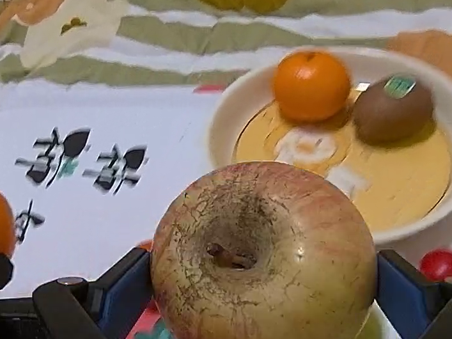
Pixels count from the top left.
### Judging by the image, how wide do you think the brown kiwi is?
Somewhere near 6.1 cm.

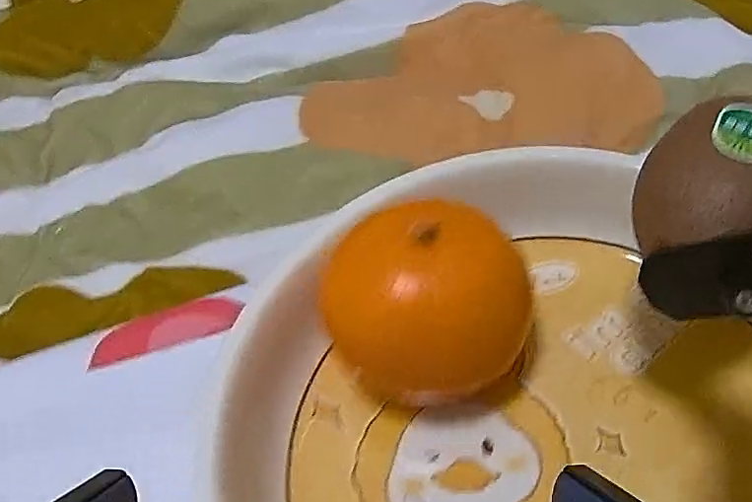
### Judging by the image, how wide do you think the small orange fruit seen at (423,301) is?
Somewhere near 5.8 cm.

